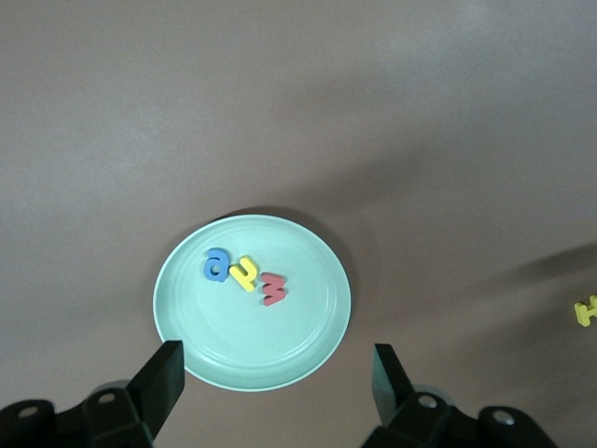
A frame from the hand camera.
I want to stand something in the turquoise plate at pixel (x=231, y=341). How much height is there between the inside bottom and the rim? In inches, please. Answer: 0.8
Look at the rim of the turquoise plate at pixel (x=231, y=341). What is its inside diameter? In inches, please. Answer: 7.5
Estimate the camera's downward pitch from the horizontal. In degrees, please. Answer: 74
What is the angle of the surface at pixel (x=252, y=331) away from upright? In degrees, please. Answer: 87
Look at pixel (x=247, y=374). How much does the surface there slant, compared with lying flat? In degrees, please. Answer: 34
